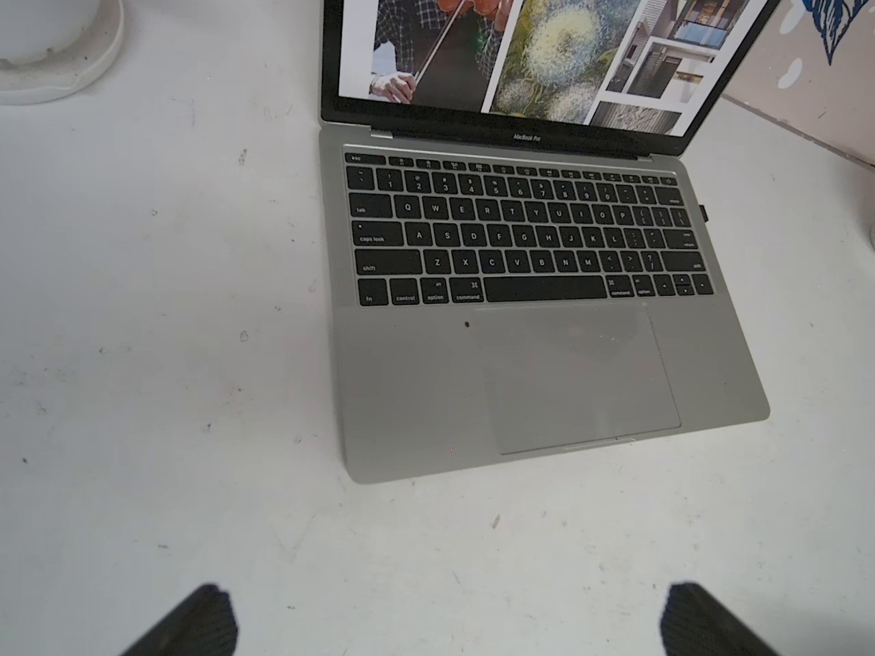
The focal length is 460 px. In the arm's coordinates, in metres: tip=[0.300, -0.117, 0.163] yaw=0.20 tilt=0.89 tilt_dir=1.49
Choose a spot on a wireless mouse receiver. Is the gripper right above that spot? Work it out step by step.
Wireless mouse receiver: at (694, 213)
Going straight down, the gripper lands at: (352, 562)
Gap right in the image ≈ 0.263 m
Gap up in the image ≈ 0.244 m
Image right, in the arm's axes = (cos(yaw), sin(yaw)) = (cos(0.20), sin(0.20)) = (0.980, 0.199)
Image up, in the arm's axes = (-sin(yaw), cos(yaw)) = (-0.199, 0.980)
Move = gap right * image right + gap up * image up = 0.263 * (0.980, 0.199) + 0.244 * (-0.199, 0.980) = (0.209, 0.291) m
New position = tip + move = (0.300, -0.117) + (0.209, 0.291) = (0.509, 0.174) m
Distance to move = sqrt(0.209^2 + 0.291^2) = 0.358 m
Lined up (within 0.02 m)? 0.358 >= 0.02, so no
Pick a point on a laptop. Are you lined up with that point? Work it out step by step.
Laptop: at (407, 380)
Going straight down, the gripper lands at: (352, 562)
Gap right in the image ≈ 0.024 m
Gap up in the image ≈ 0.090 m
Image right, in the arm's axes = (cos(yaw), sin(yaw)) = (cos(0.20), sin(0.20)) = (0.980, 0.199)
Image up, in the arm's axes = (-sin(yaw), cos(yaw)) = (-0.199, 0.980)
Move = gap right * image right + gap up * image up = 0.024 * (0.980, 0.199) + 0.090 * (-0.199, 0.980) = (0.006, 0.093) m
New position = tip + move = (0.300, -0.117) + (0.006, 0.093) = (0.306, -0.024) m
Distance to move = sqrt(0.006^2 + 0.093^2) = 0.093 m
Lined up (within 0.02 m)? 0.093 >= 0.02, so no
